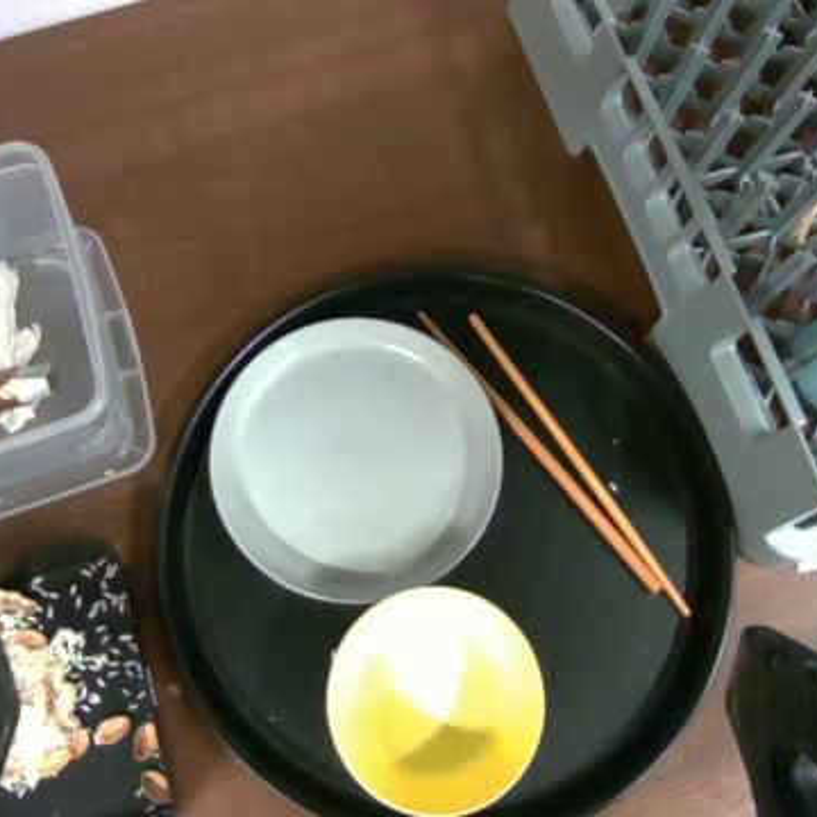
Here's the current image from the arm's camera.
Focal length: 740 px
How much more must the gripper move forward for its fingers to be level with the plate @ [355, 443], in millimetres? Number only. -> 362
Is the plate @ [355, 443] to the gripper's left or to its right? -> left
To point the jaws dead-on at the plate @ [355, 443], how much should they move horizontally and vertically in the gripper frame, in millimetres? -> left by 16; down by 165
